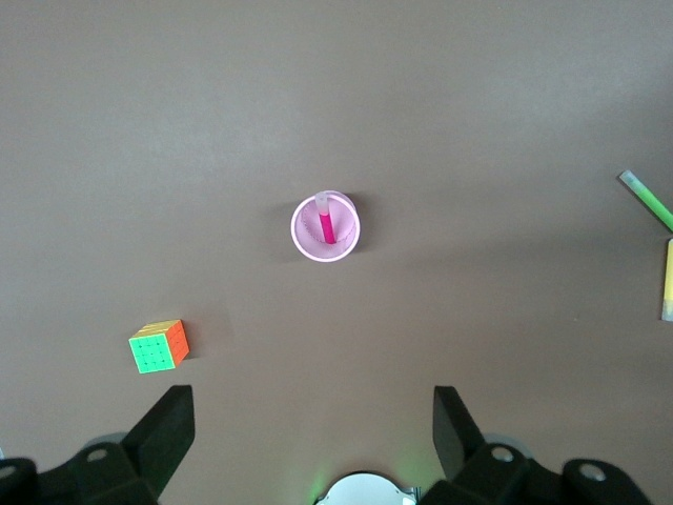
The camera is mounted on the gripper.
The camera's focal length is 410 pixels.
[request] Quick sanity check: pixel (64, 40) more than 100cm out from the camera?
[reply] no
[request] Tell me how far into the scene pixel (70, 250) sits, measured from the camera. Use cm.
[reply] 65.7cm
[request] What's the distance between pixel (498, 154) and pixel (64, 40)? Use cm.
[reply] 65.1cm
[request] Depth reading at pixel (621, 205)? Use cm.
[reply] 60.6cm
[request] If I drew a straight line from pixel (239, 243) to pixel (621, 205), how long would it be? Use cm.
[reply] 58.6cm
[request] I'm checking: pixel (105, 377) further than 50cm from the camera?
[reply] yes
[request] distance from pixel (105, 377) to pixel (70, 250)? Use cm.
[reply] 22.8cm
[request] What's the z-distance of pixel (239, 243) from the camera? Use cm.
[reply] 64.4cm
